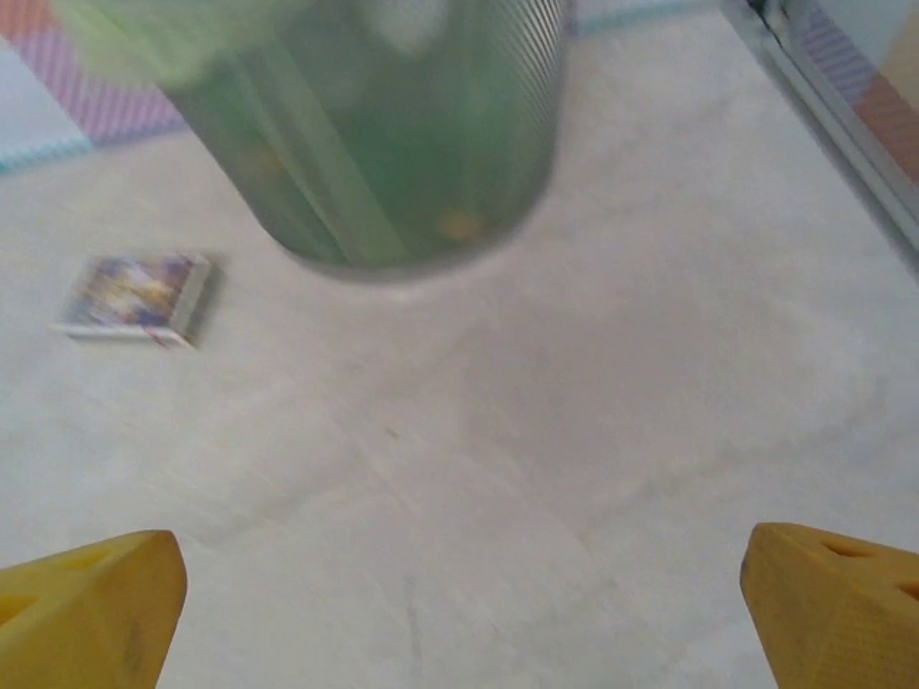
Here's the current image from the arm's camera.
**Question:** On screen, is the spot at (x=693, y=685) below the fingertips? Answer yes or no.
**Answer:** yes

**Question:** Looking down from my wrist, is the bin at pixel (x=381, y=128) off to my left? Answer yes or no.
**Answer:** yes

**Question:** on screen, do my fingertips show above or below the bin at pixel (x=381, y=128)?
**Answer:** below

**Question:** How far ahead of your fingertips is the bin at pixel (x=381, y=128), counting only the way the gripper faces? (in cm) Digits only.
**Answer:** 19.5

